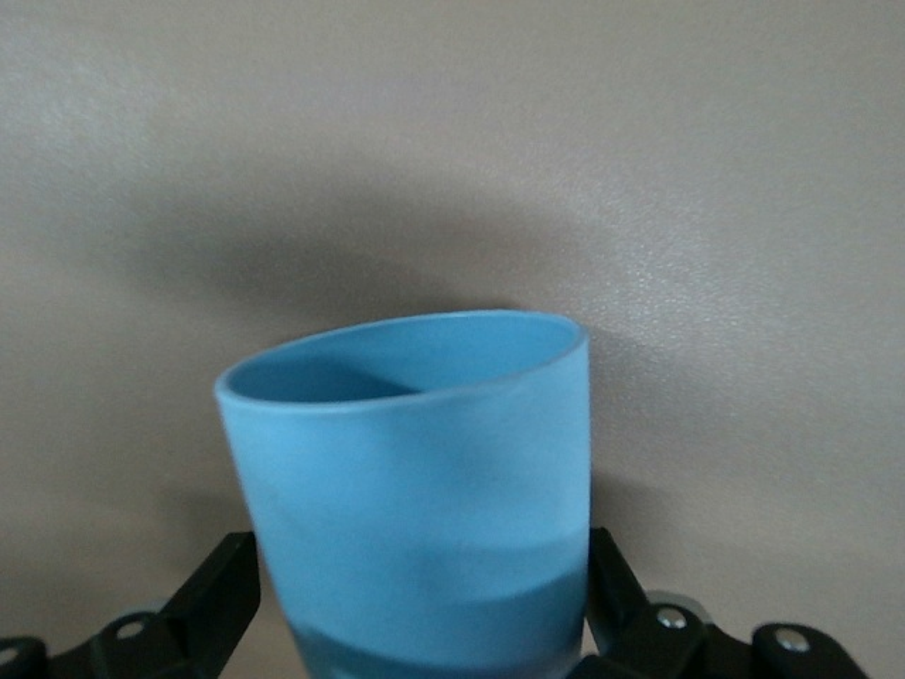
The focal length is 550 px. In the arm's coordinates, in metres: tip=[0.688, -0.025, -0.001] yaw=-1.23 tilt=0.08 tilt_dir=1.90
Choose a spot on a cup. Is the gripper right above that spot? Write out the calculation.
Cup: pixel (424, 488)
Going straight down, the gripper lands at: (420, 540)
Error right in the picture ≈ 0.011 m
Error up in the picture ≈ 0.044 m
Picture right, in the arm's axes = (cos(yaw), sin(yaw)) = (cos(-1.23), sin(-1.23)) = (0.334, -0.942)
Picture up, in the arm's axes = (-sin(yaw), cos(yaw)) = (0.942, 0.334)
Move = error right * picture right + error up * picture up = 0.011 * (0.334, -0.942) + 0.044 * (0.942, 0.334) = (0.045, 0.004) m
Goal = tip + move = (0.688, -0.025) + (0.045, 0.004) = (0.733, -0.021) m
Distance to move = sqrt(0.045^2 + 0.004^2) = 0.045 m
Lined up (within 0.02 m)? 0.045 >= 0.02, so no
